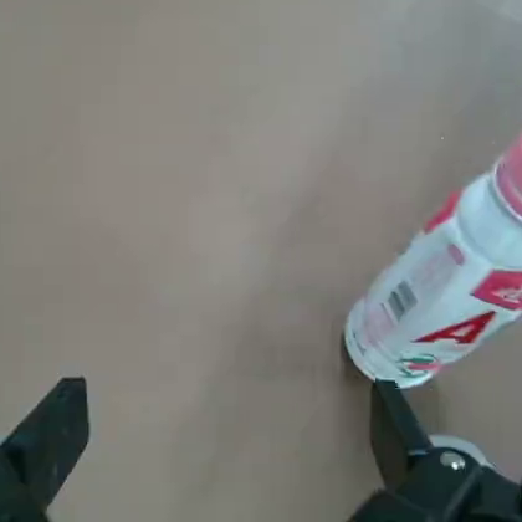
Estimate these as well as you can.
### Where does the bottle at x=500, y=239 sit relative to the end effector, in its frame, along all three axes?
10 centimeters right; 4 centimeters up; 4 centimeters forward

